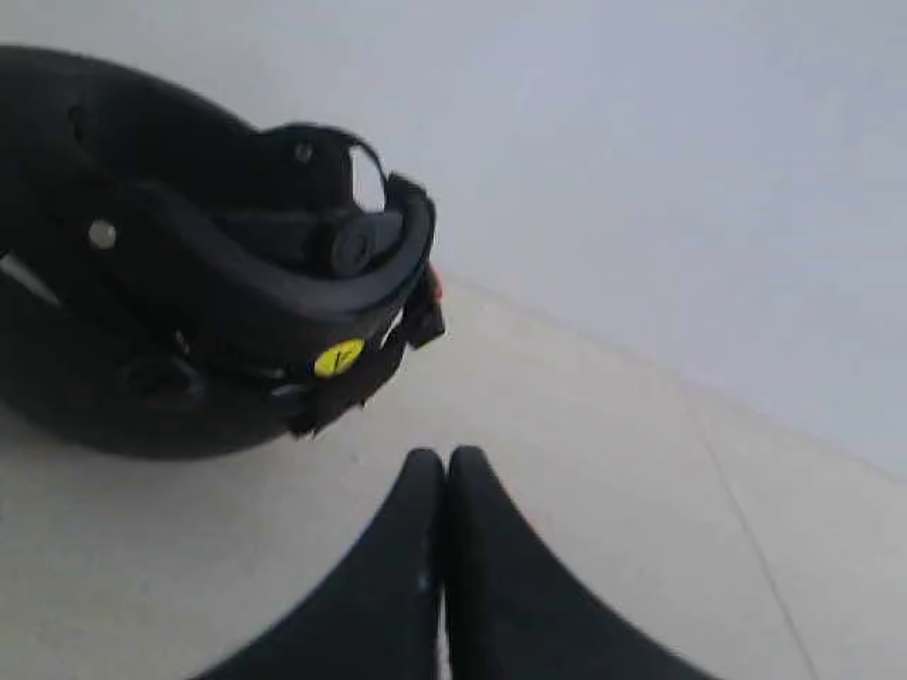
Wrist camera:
Q: The black helmet sideways from the fingers: how far? (in centimeters)
A: 8.9 cm left
Q: Please tell me the depth of the black helmet as seen from the camera. (in centimeters)
A: 26.2 cm
